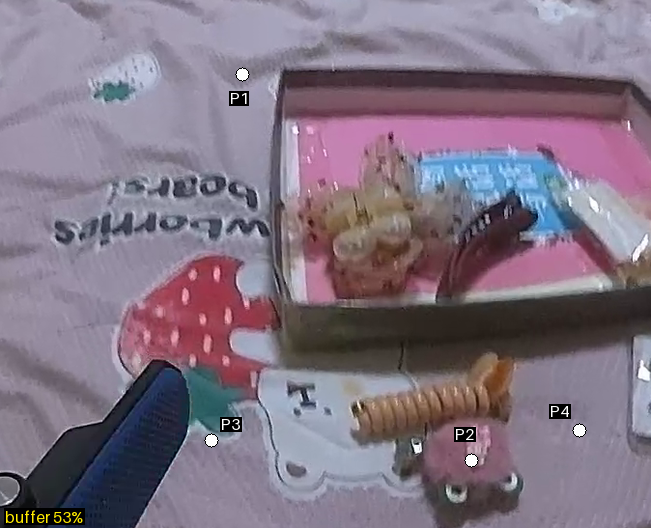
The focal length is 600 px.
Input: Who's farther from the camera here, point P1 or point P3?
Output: Farther: point P1
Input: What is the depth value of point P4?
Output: Roughly 26.5 centimetres from the viewpoint.
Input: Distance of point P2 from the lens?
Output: About 23.2 centimetres.
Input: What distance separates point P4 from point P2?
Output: Around 7.1 centimetres.
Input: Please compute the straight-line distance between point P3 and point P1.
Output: About 32.1 centimetres, straight-line.
